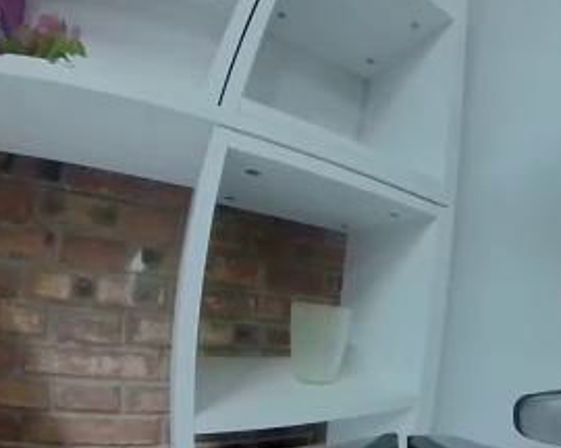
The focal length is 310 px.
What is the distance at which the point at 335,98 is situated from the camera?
608mm

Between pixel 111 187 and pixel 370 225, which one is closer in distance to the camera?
pixel 370 225

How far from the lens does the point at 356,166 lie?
1.055 feet

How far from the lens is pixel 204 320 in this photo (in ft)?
1.81

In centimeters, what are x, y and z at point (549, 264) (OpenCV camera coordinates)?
(39.7, 4.7, 35.3)

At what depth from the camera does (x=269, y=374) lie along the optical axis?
0.38 metres

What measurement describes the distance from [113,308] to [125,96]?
0.37 m

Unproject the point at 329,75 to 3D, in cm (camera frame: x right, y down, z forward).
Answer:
(8.2, -29.4, 60.9)

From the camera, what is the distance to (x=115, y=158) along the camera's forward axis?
41.8 centimetres

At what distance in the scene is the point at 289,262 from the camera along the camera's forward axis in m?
0.62

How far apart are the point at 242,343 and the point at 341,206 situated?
328mm

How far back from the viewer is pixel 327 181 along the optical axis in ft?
1.06

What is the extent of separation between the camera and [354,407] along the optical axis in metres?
0.29

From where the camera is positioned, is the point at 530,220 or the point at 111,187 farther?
the point at 111,187

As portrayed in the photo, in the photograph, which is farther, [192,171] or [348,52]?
[348,52]

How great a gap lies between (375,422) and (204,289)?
0.36 m

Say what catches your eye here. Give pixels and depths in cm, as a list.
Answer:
- cup (321, 341): 34.8 cm

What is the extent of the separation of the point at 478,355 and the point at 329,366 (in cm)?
29.4
